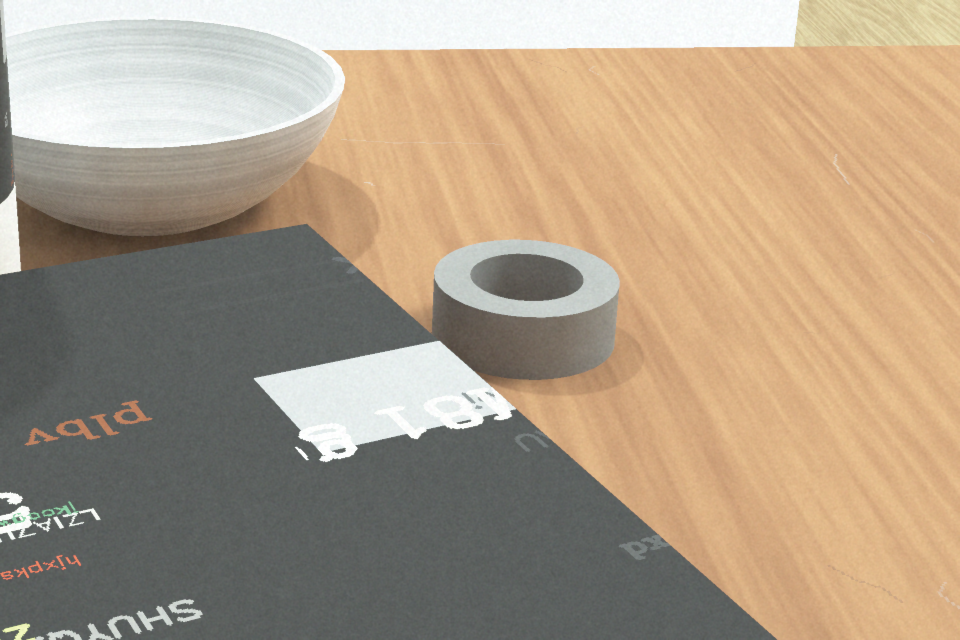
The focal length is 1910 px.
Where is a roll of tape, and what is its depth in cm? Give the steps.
Location: (525, 326)
Opposite edges: (433, 303), (616, 315)
Apparent size = √((616 − 433)² + (315 − 303)²) = 183 px
Actual size ≈ 5.1 cm
Distance from the camera = focal length × actual size ÷ apparent size = 1910 × 5.1 ÷ 183 = 53.2 cm
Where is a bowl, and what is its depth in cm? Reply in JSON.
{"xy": [162, 105], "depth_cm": 65.7}
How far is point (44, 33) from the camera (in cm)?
64.3
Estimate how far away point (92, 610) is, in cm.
35.8
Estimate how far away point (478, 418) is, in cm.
43.3
